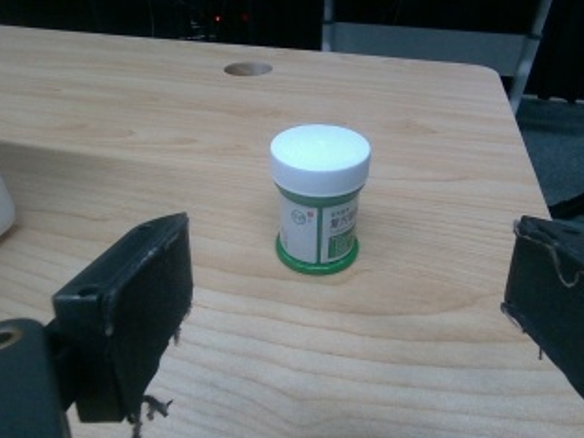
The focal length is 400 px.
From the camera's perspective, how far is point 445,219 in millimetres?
211

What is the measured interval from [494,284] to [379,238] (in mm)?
56

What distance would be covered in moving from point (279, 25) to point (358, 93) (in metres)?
1.507

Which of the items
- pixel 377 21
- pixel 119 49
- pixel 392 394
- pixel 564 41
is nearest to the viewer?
pixel 392 394

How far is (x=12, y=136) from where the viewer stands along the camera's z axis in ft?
0.959

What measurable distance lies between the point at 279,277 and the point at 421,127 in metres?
0.188

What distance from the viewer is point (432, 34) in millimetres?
1386

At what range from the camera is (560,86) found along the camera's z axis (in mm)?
1692

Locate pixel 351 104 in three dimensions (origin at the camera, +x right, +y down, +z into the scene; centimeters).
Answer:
(5.0, -9.6, 33.8)

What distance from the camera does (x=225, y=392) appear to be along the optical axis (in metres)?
0.136

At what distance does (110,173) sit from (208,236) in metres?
0.093

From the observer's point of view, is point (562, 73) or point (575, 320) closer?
point (575, 320)

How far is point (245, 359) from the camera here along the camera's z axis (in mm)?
146

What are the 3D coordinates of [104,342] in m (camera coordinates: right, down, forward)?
(-0.029, 0.019, 0.063)

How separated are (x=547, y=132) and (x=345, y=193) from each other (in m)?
1.906

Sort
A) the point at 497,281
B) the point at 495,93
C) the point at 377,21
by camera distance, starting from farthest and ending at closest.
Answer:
the point at 377,21 > the point at 495,93 > the point at 497,281

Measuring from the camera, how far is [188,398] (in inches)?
5.30

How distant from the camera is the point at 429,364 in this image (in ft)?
0.467

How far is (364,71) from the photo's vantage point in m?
0.409

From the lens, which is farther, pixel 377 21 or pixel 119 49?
pixel 377 21

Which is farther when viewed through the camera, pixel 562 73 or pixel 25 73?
pixel 562 73

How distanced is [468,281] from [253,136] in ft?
0.591

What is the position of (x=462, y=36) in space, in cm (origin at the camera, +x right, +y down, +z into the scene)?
(59.3, -63.4, 136.7)
